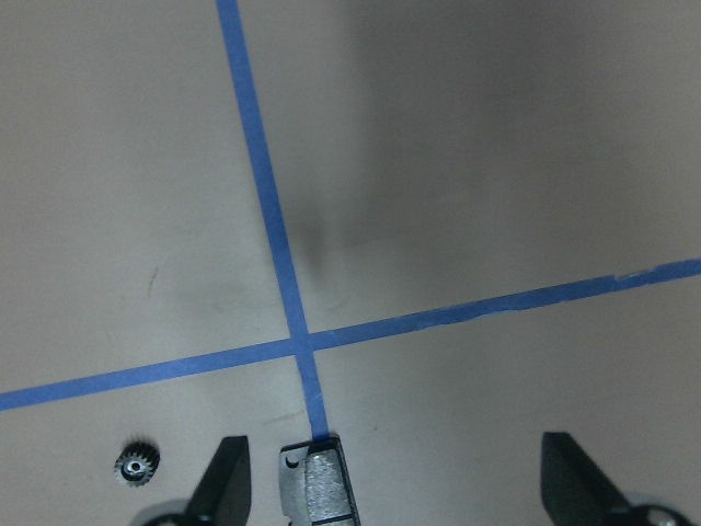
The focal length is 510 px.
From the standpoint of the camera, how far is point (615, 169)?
0.270m

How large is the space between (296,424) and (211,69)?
0.194 meters

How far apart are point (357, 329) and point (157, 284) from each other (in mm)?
110

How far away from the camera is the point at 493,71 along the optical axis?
0.844ft

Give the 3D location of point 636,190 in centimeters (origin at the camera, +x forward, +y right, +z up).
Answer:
(27.3, 15.2, 4.0)

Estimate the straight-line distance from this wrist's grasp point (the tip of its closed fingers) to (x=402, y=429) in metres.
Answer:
0.138

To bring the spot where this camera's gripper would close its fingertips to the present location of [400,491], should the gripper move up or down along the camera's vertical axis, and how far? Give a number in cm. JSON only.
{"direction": "down", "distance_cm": 7.6}

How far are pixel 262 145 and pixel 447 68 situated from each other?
10.1 cm

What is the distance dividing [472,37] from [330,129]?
84 mm

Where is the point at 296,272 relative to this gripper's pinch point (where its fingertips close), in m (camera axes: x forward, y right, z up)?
(0.112, -0.043, 0.054)

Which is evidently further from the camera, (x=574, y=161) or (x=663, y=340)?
(x=663, y=340)

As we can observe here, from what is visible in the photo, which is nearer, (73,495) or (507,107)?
(507,107)

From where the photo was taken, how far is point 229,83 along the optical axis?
252 millimetres

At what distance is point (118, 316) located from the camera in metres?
0.271

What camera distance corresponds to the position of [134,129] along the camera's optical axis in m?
0.254

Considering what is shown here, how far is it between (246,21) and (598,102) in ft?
0.599

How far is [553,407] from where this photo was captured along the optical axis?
0.295 m

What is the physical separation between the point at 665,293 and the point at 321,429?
208 millimetres

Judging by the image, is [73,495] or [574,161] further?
[73,495]

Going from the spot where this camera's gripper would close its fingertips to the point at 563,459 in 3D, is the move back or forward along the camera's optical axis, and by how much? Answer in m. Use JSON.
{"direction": "back", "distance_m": 0.030}

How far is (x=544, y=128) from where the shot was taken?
264 mm

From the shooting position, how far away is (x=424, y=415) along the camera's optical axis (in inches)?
11.47

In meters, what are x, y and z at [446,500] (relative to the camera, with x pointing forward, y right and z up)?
(0.303, 0.055, -0.140)

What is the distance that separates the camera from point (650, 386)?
0.969 ft

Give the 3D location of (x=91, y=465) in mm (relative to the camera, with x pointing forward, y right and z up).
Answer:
(287, -148, -113)
